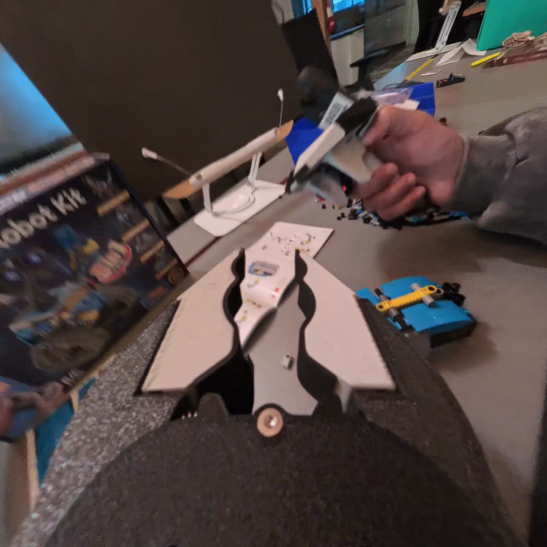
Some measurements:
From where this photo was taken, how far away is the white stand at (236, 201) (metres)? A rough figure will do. 0.60 metres.
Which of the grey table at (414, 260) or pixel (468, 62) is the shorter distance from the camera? The grey table at (414, 260).
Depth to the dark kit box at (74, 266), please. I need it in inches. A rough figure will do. 12 inches.
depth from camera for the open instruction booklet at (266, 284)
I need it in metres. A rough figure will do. 0.35 metres.
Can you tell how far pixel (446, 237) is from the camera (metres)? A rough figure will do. 0.33 metres.
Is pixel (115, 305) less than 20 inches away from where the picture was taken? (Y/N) Y.
